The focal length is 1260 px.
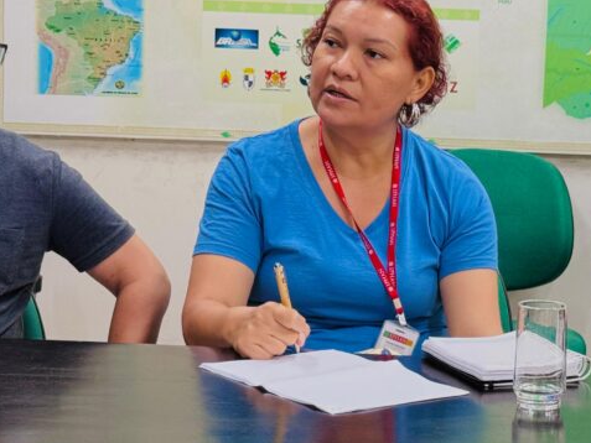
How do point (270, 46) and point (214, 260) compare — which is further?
point (270, 46)

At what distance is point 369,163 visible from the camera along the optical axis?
7.82 feet

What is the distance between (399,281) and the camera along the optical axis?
228 centimetres

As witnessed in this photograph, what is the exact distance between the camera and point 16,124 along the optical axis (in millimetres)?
3694

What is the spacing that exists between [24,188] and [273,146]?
493mm

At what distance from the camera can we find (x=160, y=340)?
380 centimetres

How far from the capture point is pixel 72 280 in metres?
3.79

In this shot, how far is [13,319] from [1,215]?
0.68 feet

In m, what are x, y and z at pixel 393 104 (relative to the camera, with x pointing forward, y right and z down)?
(2.37, 0.19, -0.22)

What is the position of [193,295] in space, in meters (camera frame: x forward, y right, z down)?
(2.22, -0.18, 0.13)

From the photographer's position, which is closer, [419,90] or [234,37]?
[419,90]

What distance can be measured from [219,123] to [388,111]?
4.41 ft

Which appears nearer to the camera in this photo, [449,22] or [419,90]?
[419,90]

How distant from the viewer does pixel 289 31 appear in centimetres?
359

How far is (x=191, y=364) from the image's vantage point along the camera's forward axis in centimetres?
190

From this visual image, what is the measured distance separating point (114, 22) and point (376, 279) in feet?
5.42

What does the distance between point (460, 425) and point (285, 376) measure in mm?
310

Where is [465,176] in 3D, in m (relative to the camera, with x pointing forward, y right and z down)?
(2.42, 0.33, -0.09)

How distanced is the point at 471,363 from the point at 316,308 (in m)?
0.49

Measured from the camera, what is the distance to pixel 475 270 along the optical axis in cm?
233

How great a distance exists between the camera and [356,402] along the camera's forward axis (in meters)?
1.70
